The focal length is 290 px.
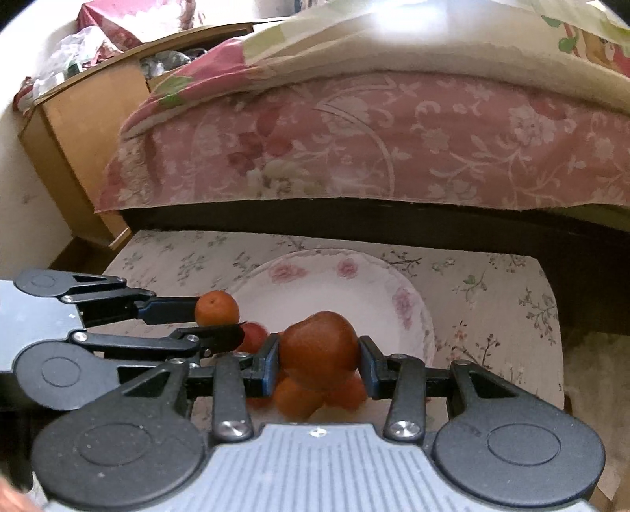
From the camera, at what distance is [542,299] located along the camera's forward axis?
0.206m

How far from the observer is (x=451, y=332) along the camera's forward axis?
217mm

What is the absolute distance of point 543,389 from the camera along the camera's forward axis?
159 millimetres

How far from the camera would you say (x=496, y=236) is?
9.41 inches

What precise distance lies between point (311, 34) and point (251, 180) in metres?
0.169

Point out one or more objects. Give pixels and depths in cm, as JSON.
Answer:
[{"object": "white floral plate", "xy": [408, 307], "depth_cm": 21.3}]

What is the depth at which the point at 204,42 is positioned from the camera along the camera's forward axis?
0.858m

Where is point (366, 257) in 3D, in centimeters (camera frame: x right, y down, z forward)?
(4.1, -1.4, 24.9)

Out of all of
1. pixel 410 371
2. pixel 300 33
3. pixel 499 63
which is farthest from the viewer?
pixel 300 33

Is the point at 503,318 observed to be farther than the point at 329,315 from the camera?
Yes

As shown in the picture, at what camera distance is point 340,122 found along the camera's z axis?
0.239 m

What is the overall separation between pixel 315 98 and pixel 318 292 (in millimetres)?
181

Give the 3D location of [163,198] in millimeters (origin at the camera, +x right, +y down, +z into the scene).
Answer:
(-224, -108, 373)

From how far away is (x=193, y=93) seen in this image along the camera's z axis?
0.820ft

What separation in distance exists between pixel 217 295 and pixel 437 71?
0.825 ft

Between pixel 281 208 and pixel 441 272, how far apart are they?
179mm

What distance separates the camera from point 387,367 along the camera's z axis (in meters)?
0.102

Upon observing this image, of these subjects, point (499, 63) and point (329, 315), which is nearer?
point (329, 315)
